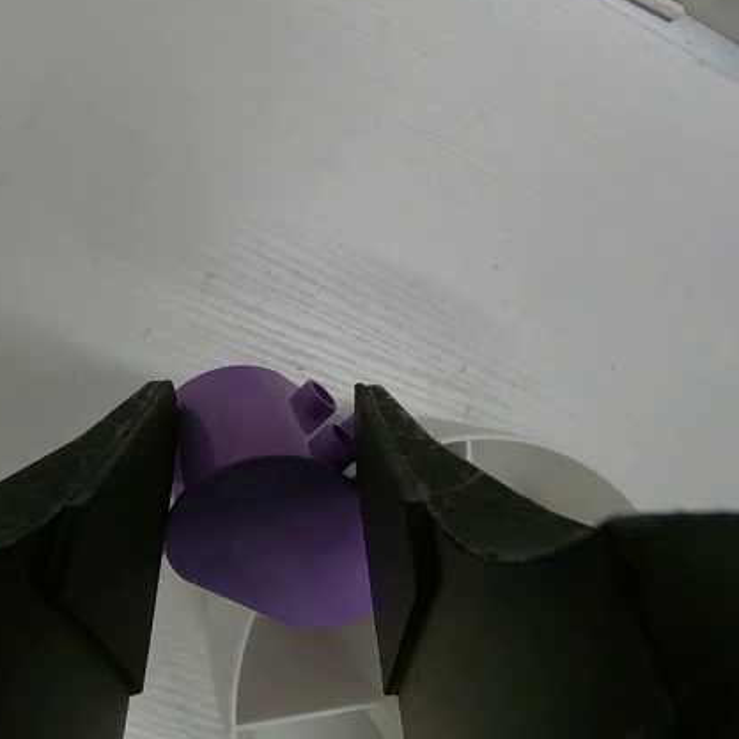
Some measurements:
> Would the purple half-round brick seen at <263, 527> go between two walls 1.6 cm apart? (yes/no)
no
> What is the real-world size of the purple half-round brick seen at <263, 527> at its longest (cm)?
~5.4 cm
